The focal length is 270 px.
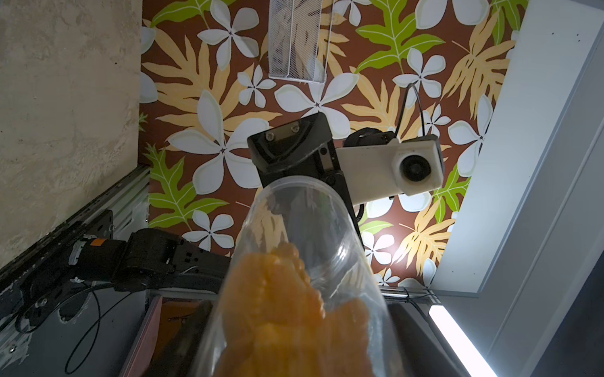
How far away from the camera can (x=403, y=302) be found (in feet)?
3.018

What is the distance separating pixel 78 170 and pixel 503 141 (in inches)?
42.09

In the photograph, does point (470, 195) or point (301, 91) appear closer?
point (301, 91)

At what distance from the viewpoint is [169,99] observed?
661 millimetres

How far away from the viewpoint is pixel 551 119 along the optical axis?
0.845m

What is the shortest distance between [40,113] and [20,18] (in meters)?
0.100

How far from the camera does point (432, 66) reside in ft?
2.330

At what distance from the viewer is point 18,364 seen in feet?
1.183

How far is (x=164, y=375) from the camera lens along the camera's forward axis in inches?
2.65

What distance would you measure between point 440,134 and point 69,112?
0.838 meters

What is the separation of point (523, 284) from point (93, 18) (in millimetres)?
2332

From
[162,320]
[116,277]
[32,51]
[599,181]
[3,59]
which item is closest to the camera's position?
[3,59]

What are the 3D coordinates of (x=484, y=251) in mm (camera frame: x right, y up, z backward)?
(666, -214, -1016)

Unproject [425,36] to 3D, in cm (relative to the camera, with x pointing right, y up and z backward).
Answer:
(32.3, 37.3, -68.3)

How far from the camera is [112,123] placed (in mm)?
494

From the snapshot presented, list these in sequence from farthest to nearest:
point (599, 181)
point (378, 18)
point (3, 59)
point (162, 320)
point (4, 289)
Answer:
point (599, 181) → point (162, 320) → point (378, 18) → point (4, 289) → point (3, 59)

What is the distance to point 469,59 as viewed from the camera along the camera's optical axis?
2.363 feet

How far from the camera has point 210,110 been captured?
26.80 inches

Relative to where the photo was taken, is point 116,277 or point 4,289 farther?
point 116,277

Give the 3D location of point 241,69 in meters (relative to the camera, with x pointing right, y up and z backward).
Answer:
(-0.152, 0.281, -0.656)

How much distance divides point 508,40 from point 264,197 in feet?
2.990

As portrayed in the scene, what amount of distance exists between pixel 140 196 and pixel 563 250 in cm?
208.3

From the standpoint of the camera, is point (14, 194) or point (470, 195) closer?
point (14, 194)
